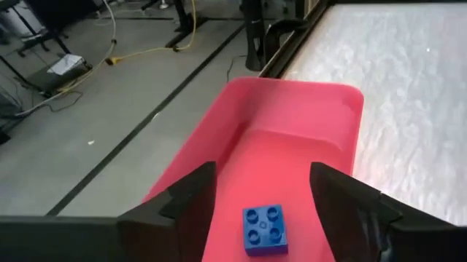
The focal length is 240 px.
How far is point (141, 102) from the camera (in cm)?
189.0
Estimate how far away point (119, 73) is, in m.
2.323
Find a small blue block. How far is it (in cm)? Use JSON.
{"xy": [265, 239], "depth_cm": 17.6}
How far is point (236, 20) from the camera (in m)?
2.682
